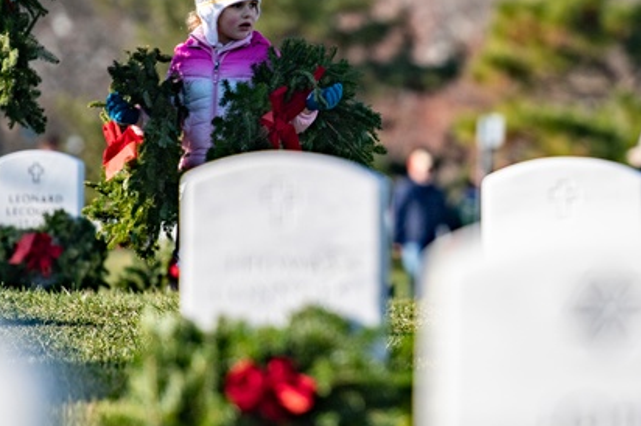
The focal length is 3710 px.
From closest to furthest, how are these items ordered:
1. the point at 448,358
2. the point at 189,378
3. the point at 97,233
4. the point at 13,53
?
1. the point at 448,358
2. the point at 189,378
3. the point at 13,53
4. the point at 97,233

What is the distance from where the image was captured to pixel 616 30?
5240cm

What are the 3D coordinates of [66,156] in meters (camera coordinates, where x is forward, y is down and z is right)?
(27.57, -0.42, -1.88)

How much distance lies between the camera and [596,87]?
5757 centimetres

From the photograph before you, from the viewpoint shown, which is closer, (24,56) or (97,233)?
(24,56)

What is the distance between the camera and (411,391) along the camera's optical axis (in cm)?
1131

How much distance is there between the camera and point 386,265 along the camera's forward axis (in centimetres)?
1184

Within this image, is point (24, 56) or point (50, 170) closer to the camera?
point (24, 56)

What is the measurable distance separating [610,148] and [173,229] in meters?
30.6

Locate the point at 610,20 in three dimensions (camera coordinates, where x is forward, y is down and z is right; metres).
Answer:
(52.15, -2.71, 4.09)

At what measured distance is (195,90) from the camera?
16.7 meters

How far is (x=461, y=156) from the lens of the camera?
203ft

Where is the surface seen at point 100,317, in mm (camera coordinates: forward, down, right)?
(20345, 574, -1202)

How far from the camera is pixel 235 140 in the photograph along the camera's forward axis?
16151mm

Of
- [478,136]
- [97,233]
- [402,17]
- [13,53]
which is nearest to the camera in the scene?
[13,53]

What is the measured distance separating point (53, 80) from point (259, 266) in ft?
165

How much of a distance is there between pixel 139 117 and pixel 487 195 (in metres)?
2.44

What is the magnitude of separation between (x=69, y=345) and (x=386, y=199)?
6351mm

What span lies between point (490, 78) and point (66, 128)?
646cm

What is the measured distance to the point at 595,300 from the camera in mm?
7710

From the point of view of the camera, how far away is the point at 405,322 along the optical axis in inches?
782

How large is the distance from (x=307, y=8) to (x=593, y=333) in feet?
151

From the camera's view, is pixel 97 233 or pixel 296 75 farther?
pixel 97 233
